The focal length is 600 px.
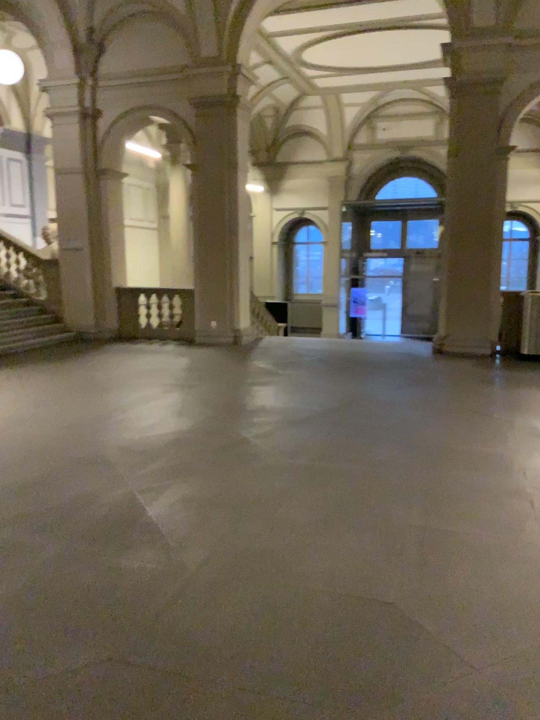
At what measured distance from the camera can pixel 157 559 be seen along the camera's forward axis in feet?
10.2

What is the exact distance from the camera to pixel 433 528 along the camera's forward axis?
3471mm

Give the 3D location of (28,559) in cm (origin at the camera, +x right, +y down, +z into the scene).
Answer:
(-126, 108, 313)

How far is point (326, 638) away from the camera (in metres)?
2.48

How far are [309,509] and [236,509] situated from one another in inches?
18.0

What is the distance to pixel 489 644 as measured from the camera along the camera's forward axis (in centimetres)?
244

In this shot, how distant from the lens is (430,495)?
396 centimetres

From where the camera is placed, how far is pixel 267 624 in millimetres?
2578

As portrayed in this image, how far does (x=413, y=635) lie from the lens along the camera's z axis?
2.50 meters

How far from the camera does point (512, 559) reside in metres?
3.11

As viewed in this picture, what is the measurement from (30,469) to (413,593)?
9.57 feet

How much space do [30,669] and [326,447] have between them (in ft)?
9.97

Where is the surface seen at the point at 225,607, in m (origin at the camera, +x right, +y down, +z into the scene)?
(-0.20, 1.15, 2.70)

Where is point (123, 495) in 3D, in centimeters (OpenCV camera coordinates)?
(-96, 94, 397)

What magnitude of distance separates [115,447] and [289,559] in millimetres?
2274

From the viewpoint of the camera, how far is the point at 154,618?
8.59 feet
